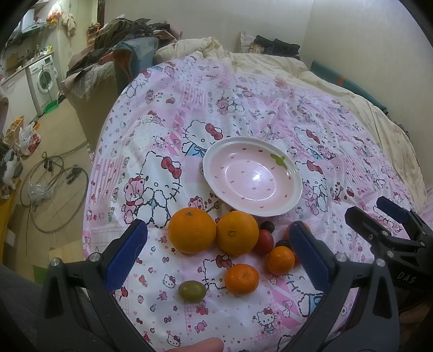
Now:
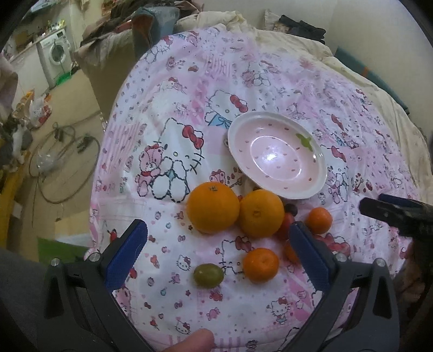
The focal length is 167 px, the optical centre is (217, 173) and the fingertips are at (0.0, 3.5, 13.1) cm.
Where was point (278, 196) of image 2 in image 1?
[252, 215]
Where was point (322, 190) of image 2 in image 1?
[299, 204]
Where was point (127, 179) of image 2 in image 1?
[114, 209]
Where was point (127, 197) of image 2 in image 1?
[116, 225]
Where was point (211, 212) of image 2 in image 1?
[190, 235]
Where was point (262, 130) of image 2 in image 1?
[237, 155]
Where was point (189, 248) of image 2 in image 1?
[173, 268]
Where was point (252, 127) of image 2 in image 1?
[226, 153]
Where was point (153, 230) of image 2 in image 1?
[140, 253]
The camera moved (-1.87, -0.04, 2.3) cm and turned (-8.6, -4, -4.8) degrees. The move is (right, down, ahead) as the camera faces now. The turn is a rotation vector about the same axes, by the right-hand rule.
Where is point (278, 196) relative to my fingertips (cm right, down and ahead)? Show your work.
Match in image 1: (252, 215)
Lens distortion: too large to triangulate
Depth ≈ 22.3 cm
Right of the camera ≈ 8.6 cm
Down from the camera ≈ 3.2 cm
Offset = (right, down, depth) − fingertips = (8.6, 3.2, 22.3) − (0.0, 3.5, 13.1) = (8.6, -0.3, 9.2) cm
If I closed now, would that point be between the fingertips? no
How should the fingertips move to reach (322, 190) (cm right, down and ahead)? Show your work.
Match in image 1: (299, 204)
Lens distortion: too large to triangulate
Depth ≈ 26.1 cm
Right of the camera ≈ 19.3 cm
Down from the camera ≈ 3.1 cm
Offset = (right, down, depth) − fingertips = (19.3, 3.1, 26.1) − (0.0, 3.5, 13.1) = (19.3, -0.4, 13.0) cm
If I closed now, would that point be between the fingertips? no
